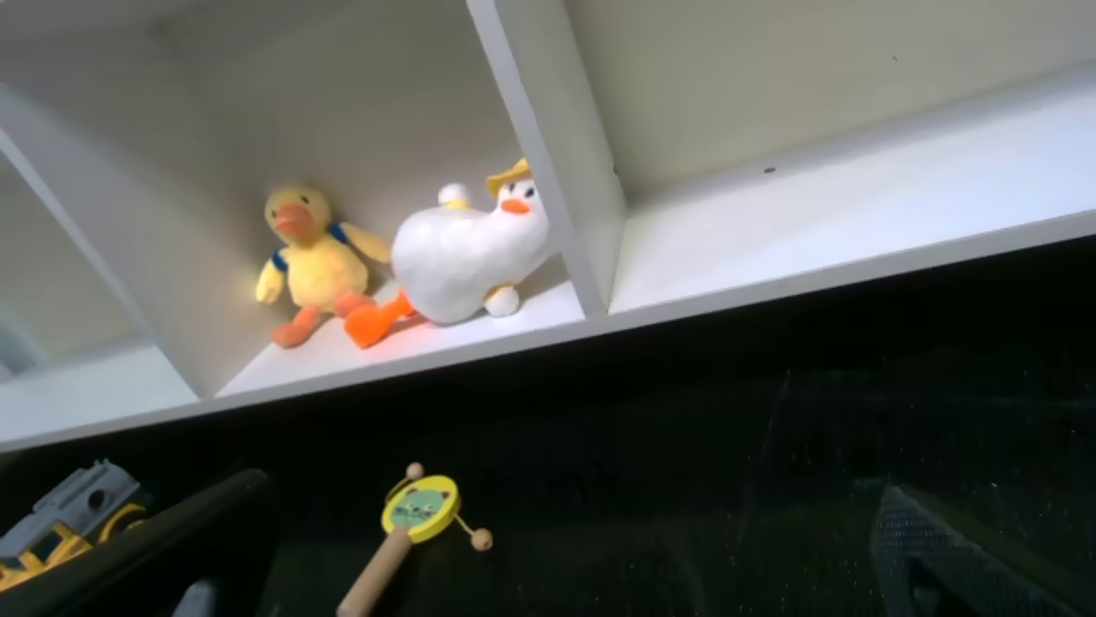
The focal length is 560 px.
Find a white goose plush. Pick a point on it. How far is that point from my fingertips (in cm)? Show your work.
Where the fingertips would meet: at (546, 486), depth ≈ 9.9 cm
White goose plush: at (466, 251), depth ≈ 34.4 cm
Forward = object depth - fingertip depth = 34.4 - 9.9 = 24.5 cm
Right of the fingertips ≈ -4.8 cm
Down from the fingertips ≈ -6.9 cm
Straight-line distance = √(forward² + right² + down²) = √(24.5² + (-4.8)² + (-6.9)²) = 25.9 cm
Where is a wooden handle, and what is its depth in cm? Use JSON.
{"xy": [370, 583], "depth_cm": 30.7}
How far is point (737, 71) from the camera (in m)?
0.432
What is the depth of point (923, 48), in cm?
40.6
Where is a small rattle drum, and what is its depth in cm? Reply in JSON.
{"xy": [423, 497], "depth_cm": 36.2}
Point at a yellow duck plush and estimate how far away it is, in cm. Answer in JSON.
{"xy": [326, 273], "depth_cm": 46.0}
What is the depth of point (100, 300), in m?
0.691
